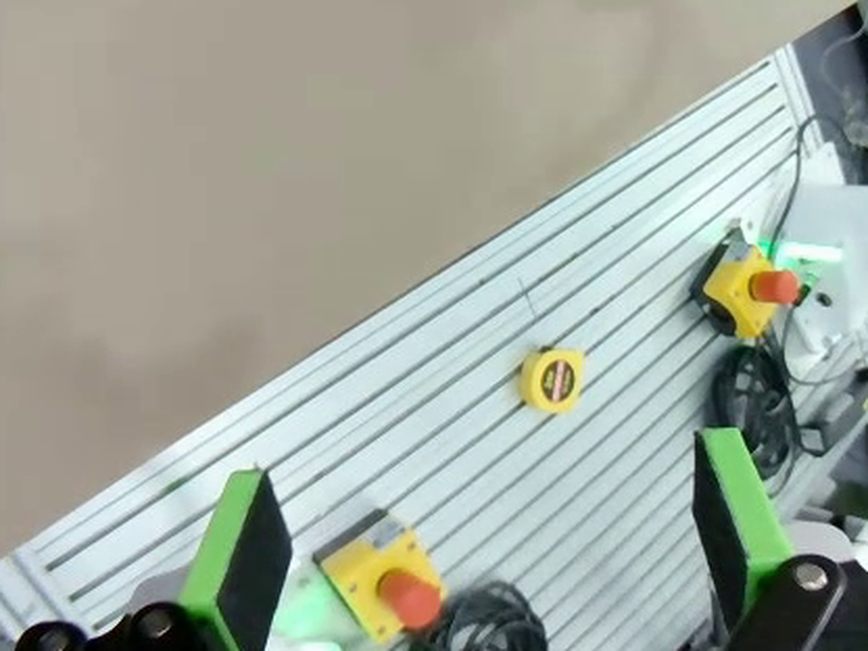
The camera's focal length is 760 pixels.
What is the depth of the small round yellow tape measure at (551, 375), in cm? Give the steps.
Real size ~ 5.8 cm
Edges: (551, 349), (551, 412)
Size in pixels = 412 - 349 = 63 px
Distance = focal length * real size / size in pixels = 760 * 5.8 / 63 = 70.0 cm
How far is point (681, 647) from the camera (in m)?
0.856
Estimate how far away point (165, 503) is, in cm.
52.2
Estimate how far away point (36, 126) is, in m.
0.352
